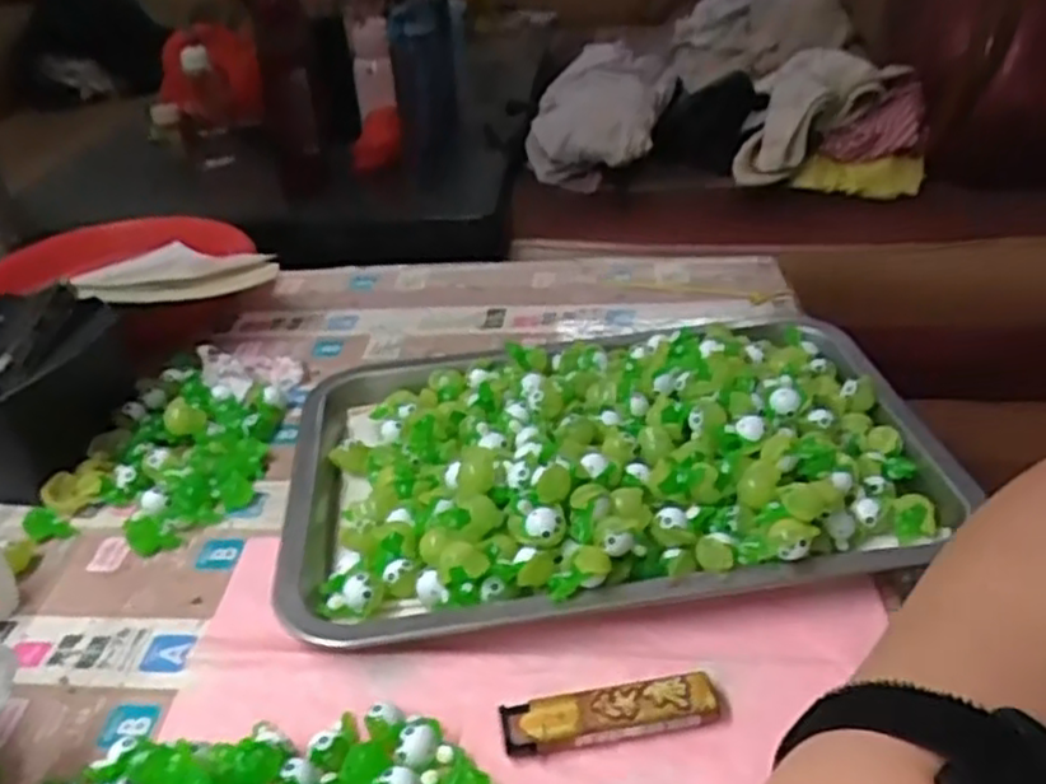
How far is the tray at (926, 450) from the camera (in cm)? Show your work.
Opposite edges: (272, 581), (975, 479)
True size ≈ 35.3 cm
Size in pixels = √((975 − 272)² + (581 − 479)²) = 710 px
Focal length ≈ 890 px
Distance = focal length × true size / size in pixels = 890 × 35.3 / 710 = 44.2 cm
